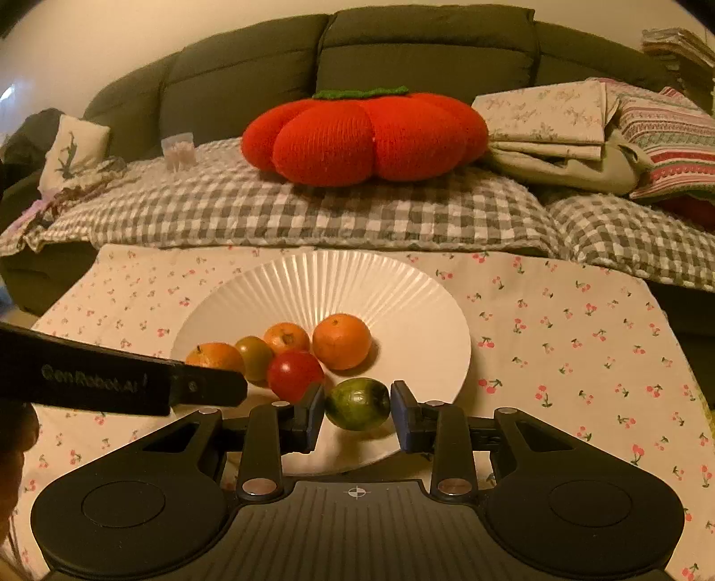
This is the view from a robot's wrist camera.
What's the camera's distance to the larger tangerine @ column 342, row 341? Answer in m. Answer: 0.225 m
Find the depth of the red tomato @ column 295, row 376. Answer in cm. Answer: 20.7 cm
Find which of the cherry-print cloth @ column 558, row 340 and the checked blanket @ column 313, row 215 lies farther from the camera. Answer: the checked blanket
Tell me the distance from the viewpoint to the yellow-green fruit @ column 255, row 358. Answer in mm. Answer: 216 mm
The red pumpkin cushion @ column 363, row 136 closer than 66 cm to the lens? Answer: yep
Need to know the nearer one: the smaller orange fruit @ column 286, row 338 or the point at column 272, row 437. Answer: the point at column 272, row 437
